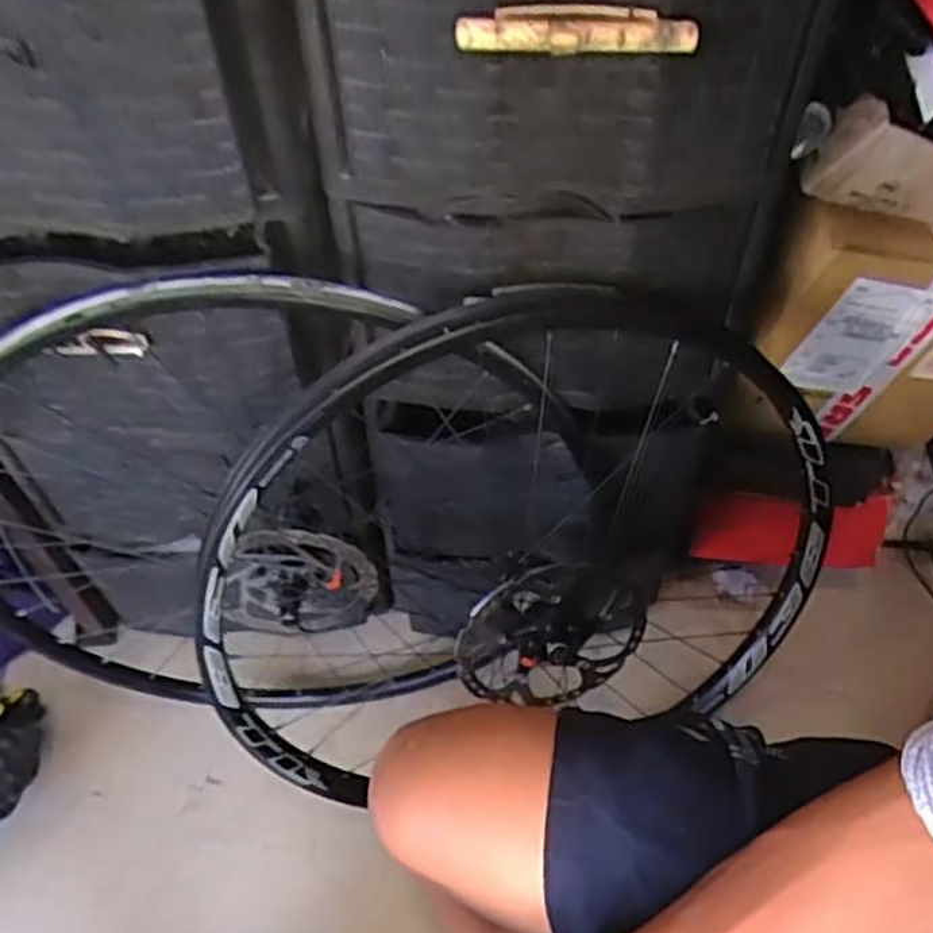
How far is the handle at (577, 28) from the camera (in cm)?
51.4
